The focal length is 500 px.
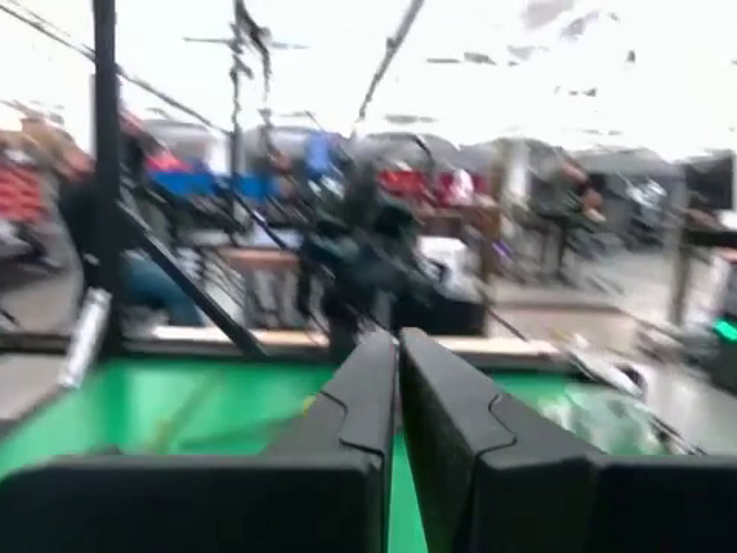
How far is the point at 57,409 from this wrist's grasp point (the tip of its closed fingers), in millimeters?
654

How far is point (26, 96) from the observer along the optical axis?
3497 mm

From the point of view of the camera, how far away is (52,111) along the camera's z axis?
357.8cm

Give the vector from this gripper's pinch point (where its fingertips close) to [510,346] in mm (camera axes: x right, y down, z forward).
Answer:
(251, 108, 804)

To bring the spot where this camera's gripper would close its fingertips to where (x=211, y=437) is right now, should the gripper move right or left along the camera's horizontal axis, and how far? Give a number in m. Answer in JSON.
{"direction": "left", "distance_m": 0.185}

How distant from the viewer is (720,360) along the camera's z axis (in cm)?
332.1

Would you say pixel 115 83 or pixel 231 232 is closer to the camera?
pixel 115 83

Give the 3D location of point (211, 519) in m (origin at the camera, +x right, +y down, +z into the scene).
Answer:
(-0.011, 0.017, 0.033)

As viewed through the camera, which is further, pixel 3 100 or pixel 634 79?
pixel 634 79

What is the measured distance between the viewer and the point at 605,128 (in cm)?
458.5

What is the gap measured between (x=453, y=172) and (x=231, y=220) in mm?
2312

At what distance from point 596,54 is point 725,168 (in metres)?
1.616

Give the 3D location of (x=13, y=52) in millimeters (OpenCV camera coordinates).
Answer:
(-2561, -1609, 3408)

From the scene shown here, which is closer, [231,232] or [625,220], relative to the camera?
[231,232]

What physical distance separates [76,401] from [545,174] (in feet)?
15.638

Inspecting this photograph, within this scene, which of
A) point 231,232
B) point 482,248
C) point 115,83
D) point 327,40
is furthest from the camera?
point 482,248

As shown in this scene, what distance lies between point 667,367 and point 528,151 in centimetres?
219.8

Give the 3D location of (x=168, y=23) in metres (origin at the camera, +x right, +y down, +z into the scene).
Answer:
(-1.515, -1.905, 3.645)

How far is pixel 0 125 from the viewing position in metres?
3.427

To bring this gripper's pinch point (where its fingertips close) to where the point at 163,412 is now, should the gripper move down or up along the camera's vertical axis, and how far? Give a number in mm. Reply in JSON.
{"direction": "down", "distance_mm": 153}

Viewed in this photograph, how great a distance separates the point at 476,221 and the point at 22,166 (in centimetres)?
377.1

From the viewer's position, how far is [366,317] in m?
0.768

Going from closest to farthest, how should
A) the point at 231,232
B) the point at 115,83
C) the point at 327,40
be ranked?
the point at 115,83, the point at 231,232, the point at 327,40

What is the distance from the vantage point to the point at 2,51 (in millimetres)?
3371

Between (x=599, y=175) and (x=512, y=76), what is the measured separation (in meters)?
1.268

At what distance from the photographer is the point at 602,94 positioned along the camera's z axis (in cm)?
451.1

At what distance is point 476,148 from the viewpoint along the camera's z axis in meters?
4.637
